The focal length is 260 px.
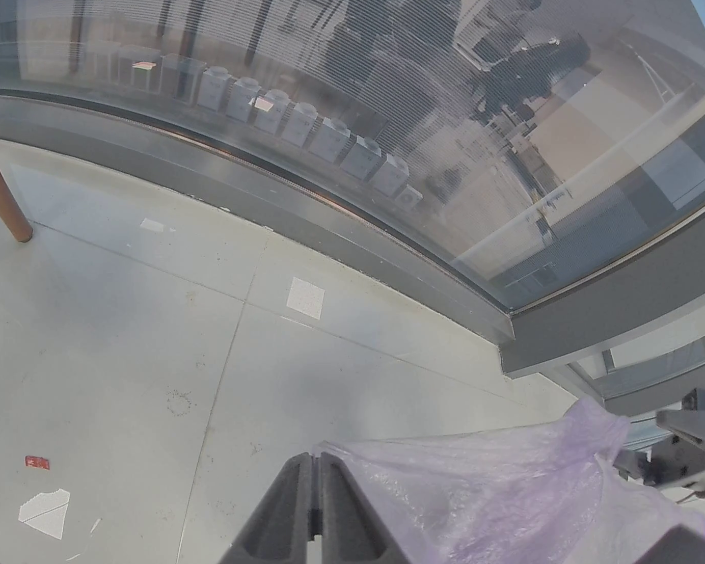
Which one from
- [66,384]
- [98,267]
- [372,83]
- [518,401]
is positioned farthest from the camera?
[518,401]

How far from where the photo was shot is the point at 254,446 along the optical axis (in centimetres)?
24.9

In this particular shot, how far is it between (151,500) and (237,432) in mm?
121

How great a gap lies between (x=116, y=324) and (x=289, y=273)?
25.0 cm

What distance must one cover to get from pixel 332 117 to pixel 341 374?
0.38 metres

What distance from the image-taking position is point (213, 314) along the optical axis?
29.6 centimetres

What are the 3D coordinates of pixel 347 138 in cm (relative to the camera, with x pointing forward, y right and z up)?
(39.2, -0.3, 22.1)

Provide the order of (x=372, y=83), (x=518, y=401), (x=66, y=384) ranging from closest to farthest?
1. (x=66, y=384)
2. (x=372, y=83)
3. (x=518, y=401)

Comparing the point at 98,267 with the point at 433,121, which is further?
the point at 433,121

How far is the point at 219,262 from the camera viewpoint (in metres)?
0.34

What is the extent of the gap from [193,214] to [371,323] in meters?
0.34

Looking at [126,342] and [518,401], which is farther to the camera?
[518,401]

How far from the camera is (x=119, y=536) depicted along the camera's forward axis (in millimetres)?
117

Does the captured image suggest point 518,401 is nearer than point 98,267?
No

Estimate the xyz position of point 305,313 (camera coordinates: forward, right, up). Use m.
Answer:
(0.384, -0.069, -0.046)

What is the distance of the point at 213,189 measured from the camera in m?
0.35

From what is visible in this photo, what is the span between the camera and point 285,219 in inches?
15.88

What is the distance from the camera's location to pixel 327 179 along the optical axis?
447 millimetres

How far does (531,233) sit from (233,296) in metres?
0.56

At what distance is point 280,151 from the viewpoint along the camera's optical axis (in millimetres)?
405

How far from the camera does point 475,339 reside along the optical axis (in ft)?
2.11

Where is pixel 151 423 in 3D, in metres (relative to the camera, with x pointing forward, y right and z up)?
(0.196, -0.203, -0.141)

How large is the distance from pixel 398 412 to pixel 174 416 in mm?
334
